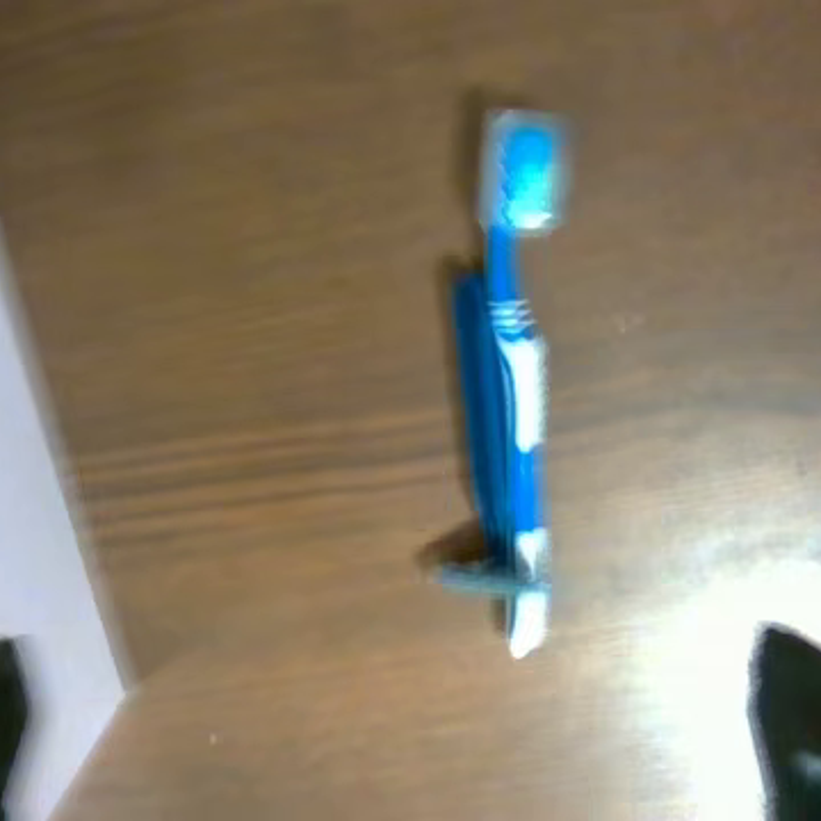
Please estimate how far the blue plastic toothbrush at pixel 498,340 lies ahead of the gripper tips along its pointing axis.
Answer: 16.6 centimeters.
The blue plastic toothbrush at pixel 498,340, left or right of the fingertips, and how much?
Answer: 4.5 centimeters right.
